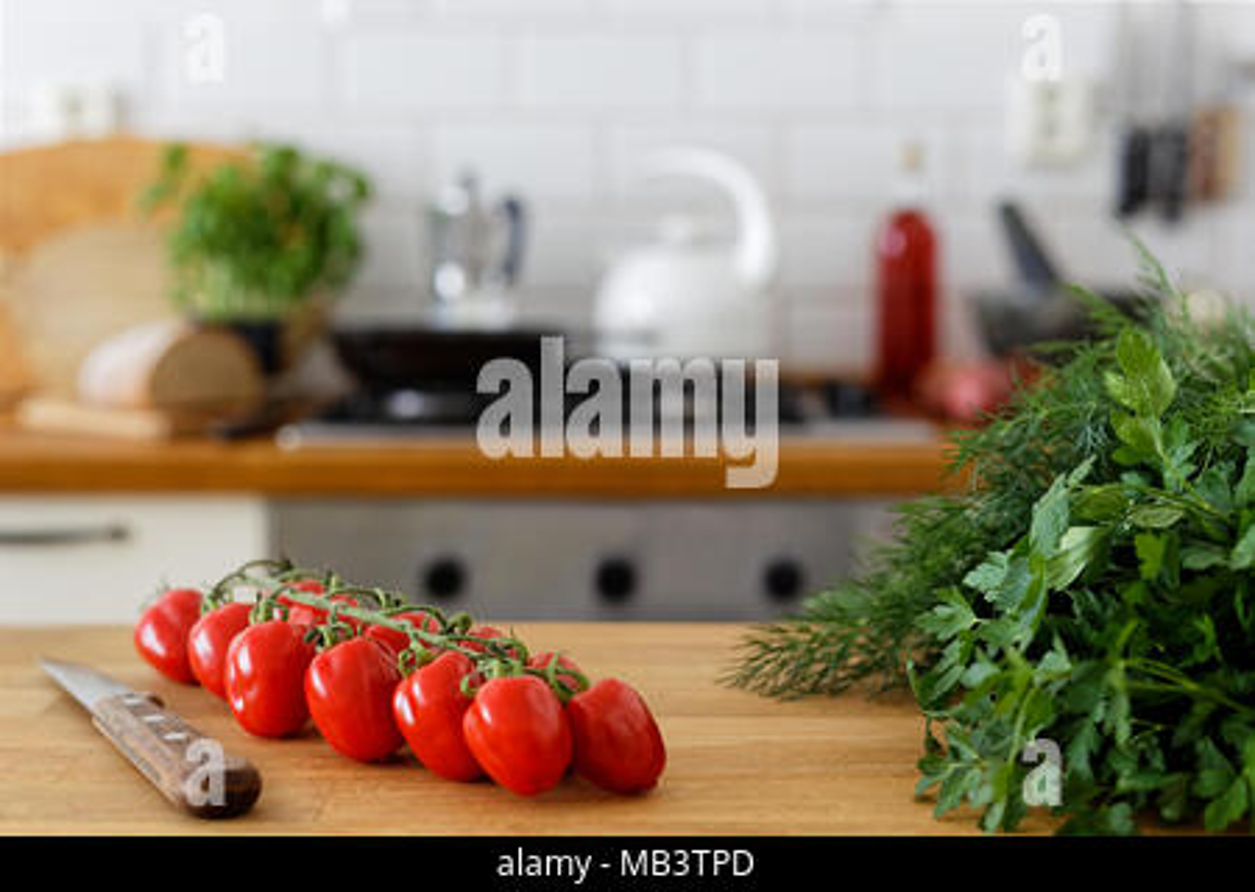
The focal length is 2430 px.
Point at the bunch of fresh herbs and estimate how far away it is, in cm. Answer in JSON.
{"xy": [260, 229], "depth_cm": 225.1}
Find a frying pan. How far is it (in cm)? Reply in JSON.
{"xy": [430, 355], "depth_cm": 216.8}
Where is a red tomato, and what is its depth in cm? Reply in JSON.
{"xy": [439, 717], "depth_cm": 127.5}
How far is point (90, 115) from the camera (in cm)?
243.1
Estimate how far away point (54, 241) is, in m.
2.342
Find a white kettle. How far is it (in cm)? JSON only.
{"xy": [695, 277], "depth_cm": 222.3}
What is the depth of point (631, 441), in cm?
204.7
